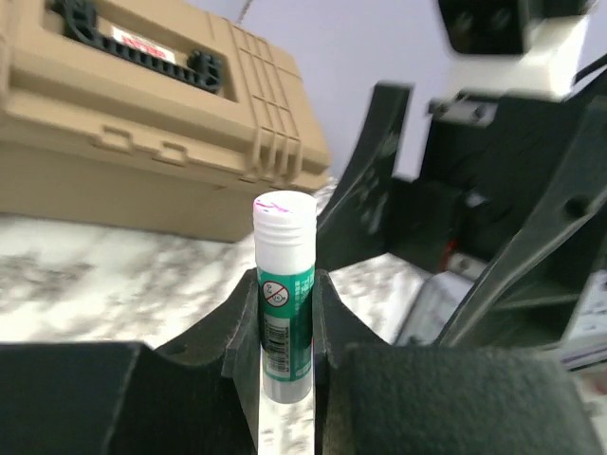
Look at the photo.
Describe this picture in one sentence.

A black gripper holds a small white and green tube upright above a marbled surface, with a tan plastic case and black mechanical parts behind it.

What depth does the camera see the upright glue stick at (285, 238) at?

110 mm

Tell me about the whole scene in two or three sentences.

Two dark gripper fingers at the bottom of the view are closed around a white tube with a green label. Behind it, a tan hard case with a black handle sits on a white and grey marbled surface. Blurry black mechanical parts fill the right side, in front of a plain pale background.

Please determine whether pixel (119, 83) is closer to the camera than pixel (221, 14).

yes

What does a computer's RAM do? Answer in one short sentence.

It temporarily holds the data and programs the computer is using.

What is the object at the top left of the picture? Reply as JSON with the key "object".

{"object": "tan plastic case with a black handle"}

